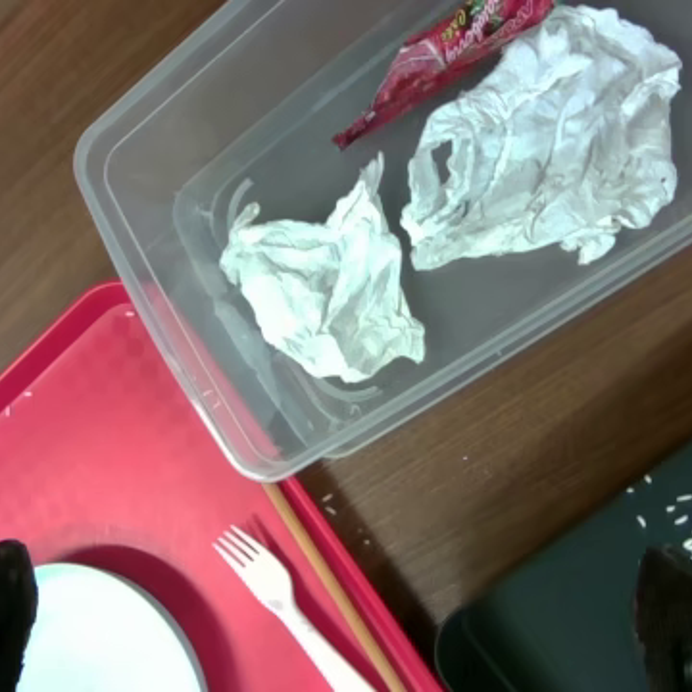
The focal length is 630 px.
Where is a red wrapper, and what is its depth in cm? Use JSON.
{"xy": [443, 50], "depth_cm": 31.5}
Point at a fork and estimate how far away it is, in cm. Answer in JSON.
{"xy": [254, 564], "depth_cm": 36.2}
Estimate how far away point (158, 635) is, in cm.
38.3
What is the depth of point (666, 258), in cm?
30.3
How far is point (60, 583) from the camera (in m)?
0.401
